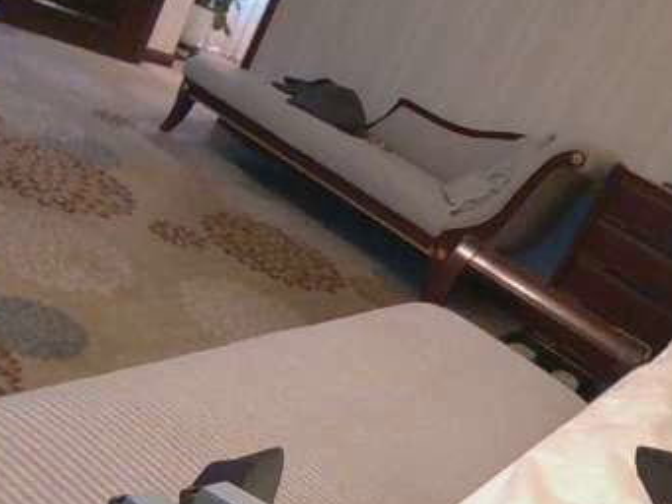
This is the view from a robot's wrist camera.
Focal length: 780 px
(1) Which of the two, pixel (x=217, y=170) or pixel (x=403, y=308), is further from the camera? Answer in a sentence.
Solution: As for pixel (x=217, y=170) and pixel (x=403, y=308), the farther away is pixel (x=217, y=170).
(2) What's the range from the camera to pixel (x=450, y=430), in feet? Answer in a sentence.
Solution: Looking through the camera, pixel (x=450, y=430) is about 3.7 feet away.
(3) in the picture how much farther away pixel (x=182, y=89) is than pixel (x=115, y=199)
Measure in feet. Answer in a sentence.
Solution: From the camera, pixel (x=182, y=89) is more distant than pixel (x=115, y=199) by 3.1 feet.
(4) Of pixel (x=229, y=266) and pixel (x=511, y=125), which is a longer way from the camera? Answer in a sentence.
Solution: Seen from the camera, of pixel (x=229, y=266) and pixel (x=511, y=125) the further one is pixel (x=511, y=125).
